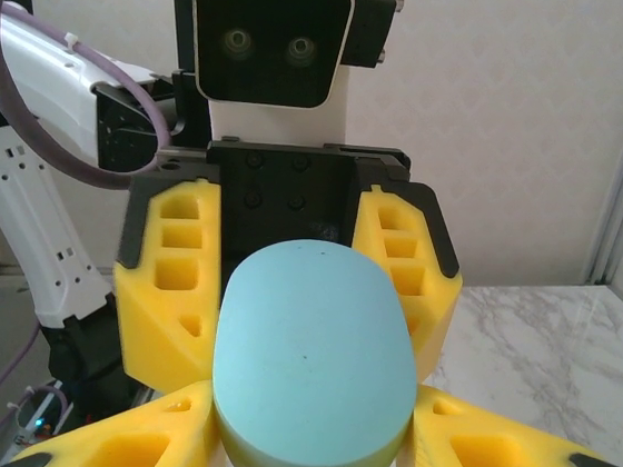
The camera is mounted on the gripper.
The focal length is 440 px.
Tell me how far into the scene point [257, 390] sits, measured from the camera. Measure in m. Point [257, 390] sits about 0.078 m away.
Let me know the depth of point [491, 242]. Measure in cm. Roughly 78.2 cm.
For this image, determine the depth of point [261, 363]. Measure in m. It's roughly 0.082 m from the lens.
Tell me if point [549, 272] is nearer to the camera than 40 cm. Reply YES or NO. NO
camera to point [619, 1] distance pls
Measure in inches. Roughly 23.7 in.
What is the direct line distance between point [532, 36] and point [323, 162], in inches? 24.3 in or so.
